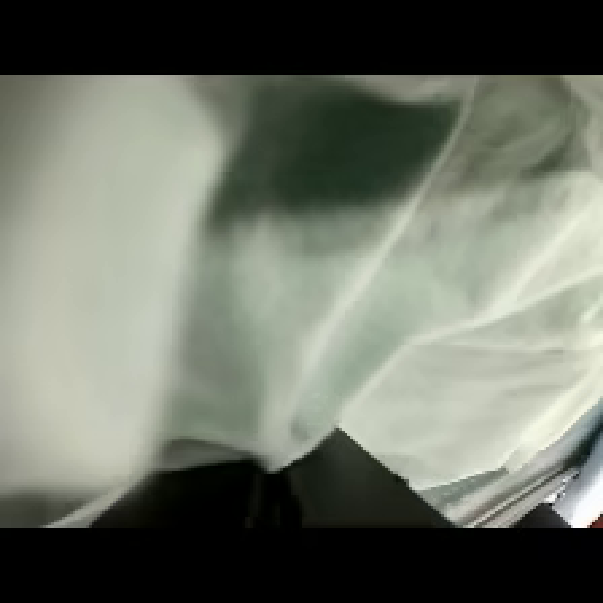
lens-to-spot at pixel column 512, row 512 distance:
60.0 cm
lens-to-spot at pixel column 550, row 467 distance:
60.3 cm
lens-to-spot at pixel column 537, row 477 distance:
59.4 cm
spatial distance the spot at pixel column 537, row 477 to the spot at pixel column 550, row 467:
2.0 cm
